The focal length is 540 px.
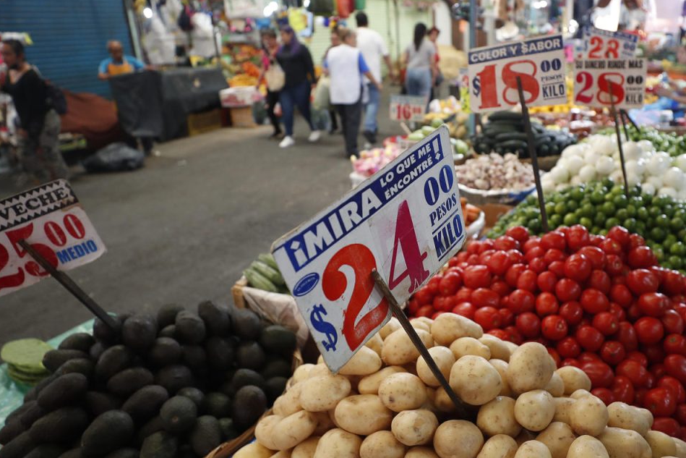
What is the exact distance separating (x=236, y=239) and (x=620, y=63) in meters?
4.09

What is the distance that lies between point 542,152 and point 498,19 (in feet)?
20.3

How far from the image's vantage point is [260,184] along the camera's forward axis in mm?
7661

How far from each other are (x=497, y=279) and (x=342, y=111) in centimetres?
700

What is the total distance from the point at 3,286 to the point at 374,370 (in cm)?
125

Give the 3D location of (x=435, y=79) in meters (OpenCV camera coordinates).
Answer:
(1.78, -2.84, 9.92)

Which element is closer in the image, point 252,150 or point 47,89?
point 47,89

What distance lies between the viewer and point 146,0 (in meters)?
12.7

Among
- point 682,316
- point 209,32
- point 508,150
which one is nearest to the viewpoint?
point 682,316

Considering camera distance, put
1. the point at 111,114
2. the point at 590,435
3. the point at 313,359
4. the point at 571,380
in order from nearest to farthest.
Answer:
the point at 590,435 → the point at 571,380 → the point at 313,359 → the point at 111,114

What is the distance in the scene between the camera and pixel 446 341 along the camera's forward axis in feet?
4.64

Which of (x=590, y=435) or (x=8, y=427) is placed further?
(x=8, y=427)

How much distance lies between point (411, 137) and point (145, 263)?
2886mm

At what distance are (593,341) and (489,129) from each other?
3.94 m

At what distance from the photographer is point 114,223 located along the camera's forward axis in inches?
258

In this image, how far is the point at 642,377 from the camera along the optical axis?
161cm

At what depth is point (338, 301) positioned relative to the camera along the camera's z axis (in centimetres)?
108

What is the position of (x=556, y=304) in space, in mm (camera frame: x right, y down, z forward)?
(729, 255, 1749)

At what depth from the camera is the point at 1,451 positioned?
5.88 feet

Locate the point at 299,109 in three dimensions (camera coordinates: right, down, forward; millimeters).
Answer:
(-727, -2125, 9624)

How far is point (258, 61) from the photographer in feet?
49.5

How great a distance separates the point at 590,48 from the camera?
3.02 meters

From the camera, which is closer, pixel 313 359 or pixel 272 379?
pixel 272 379
